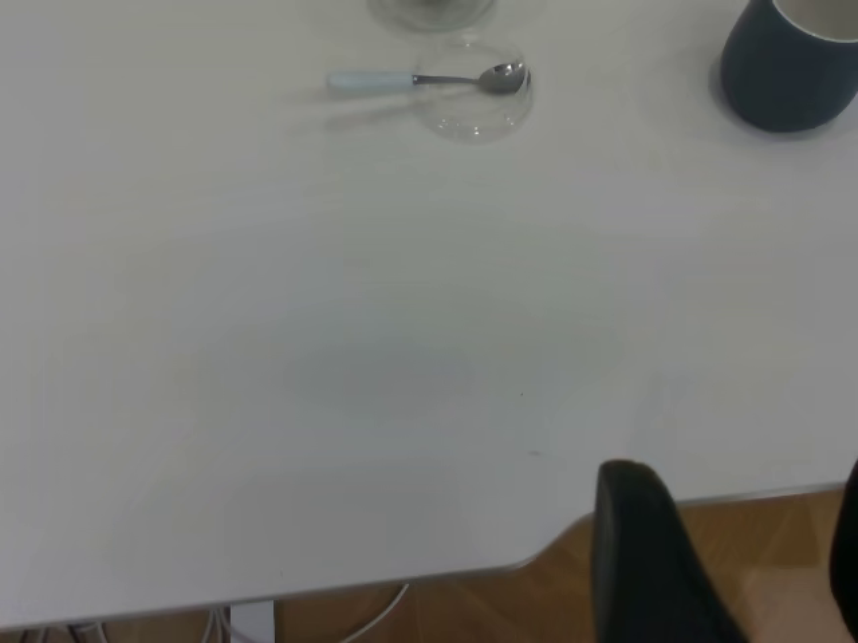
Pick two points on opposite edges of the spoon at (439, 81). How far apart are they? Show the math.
Real size ≈ 14.0 cm
Edges: (329, 88), (526, 77)
Size in pixels = √((526 − 329)² + (88 − 77)²) = 197 px
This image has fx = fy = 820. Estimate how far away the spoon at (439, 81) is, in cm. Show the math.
Distance from the camera = focal length × real size / size in pixels = 820 × 14.0 / 197 = 58.3 cm
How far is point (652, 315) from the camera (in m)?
0.517
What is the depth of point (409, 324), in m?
0.510
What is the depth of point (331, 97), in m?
0.580
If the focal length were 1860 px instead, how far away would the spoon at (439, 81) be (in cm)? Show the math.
Distance from the camera = focal length × real size / size in pixels = 1860 × 14.0 / 197 = 132.2 cm
